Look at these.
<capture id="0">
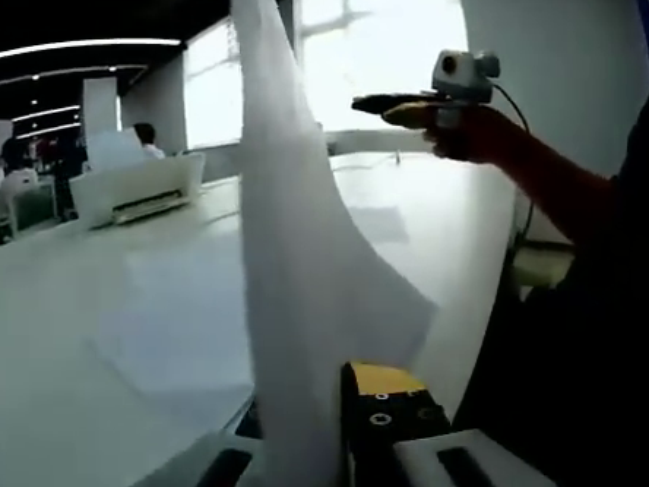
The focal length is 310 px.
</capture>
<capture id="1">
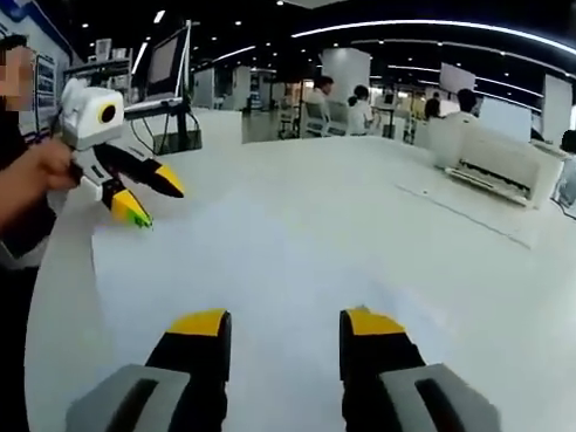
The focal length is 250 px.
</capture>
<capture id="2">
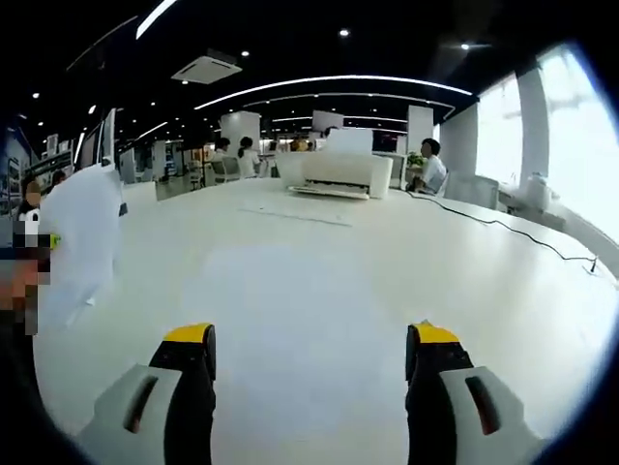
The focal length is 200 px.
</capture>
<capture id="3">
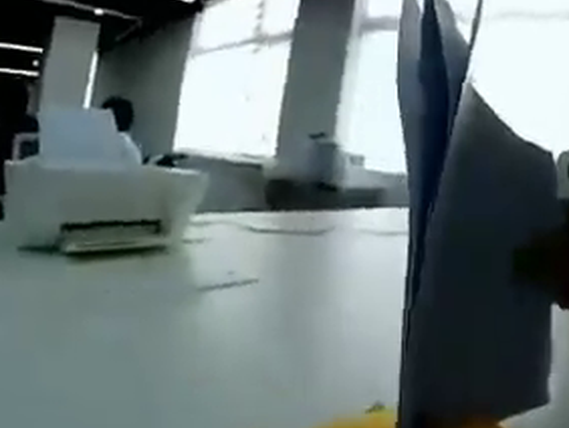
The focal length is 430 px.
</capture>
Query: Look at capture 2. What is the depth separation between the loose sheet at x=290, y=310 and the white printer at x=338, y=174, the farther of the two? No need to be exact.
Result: Approx. 52 cm.
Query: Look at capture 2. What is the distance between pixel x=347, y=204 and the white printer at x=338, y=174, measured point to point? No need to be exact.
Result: Approx. 19 cm.
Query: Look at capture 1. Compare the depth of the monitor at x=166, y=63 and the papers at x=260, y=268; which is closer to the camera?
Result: The papers.
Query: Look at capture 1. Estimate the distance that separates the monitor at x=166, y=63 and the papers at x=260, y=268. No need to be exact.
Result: Approx. 79 cm.
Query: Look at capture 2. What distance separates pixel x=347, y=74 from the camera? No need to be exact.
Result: Approx. 303 cm.
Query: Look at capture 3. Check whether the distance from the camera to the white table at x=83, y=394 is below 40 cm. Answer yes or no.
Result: Yes.
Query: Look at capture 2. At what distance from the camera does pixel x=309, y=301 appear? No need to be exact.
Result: Approx. 19 cm.
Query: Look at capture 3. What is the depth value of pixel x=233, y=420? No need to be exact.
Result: Approx. 29 cm.
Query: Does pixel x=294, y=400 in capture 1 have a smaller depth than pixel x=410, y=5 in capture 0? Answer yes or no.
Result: Yes.
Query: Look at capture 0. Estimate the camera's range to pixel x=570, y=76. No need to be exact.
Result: Approx. 142 cm.
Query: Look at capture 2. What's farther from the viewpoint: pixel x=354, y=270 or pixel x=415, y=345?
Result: Pixel x=354, y=270.
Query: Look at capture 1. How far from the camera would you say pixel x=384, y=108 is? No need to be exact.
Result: Approx. 295 cm.
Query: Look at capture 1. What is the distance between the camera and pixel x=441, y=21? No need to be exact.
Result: Approx. 232 cm.
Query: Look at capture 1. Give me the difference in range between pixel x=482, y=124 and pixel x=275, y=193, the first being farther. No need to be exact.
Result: Approx. 25 cm.
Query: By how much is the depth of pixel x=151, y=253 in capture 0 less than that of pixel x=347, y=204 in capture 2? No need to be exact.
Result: 9 cm.
